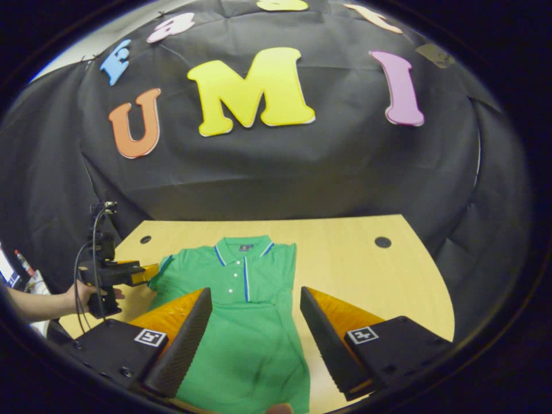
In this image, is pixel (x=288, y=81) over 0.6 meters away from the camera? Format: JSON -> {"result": false}
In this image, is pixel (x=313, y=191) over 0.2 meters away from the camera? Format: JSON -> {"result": true}
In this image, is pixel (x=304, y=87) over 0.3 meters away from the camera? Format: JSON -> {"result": true}
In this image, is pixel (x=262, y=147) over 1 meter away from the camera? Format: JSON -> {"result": false}
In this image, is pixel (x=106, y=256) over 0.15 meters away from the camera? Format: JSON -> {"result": true}
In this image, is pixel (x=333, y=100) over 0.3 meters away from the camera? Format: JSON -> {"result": true}
